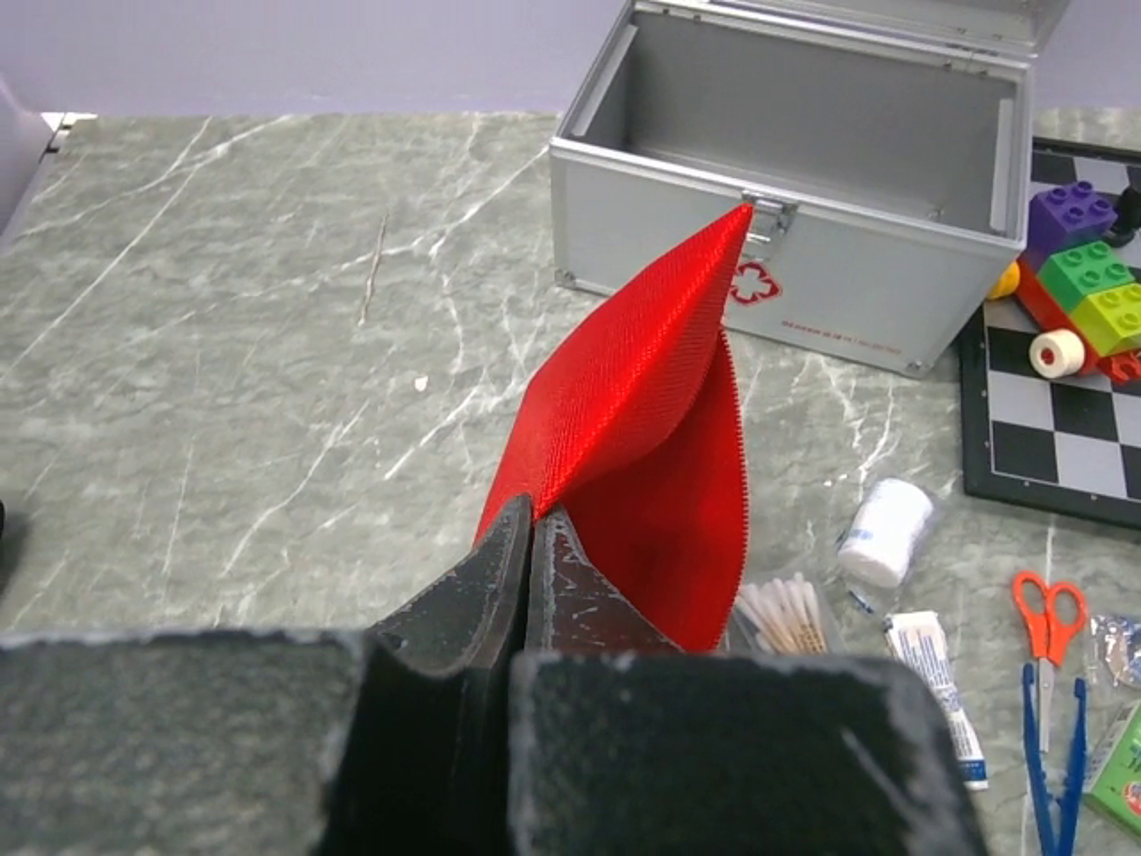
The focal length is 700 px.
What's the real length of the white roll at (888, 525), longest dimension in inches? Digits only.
2.2
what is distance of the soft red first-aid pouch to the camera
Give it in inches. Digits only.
6.1
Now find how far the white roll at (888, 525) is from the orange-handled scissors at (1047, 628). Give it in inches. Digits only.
4.0
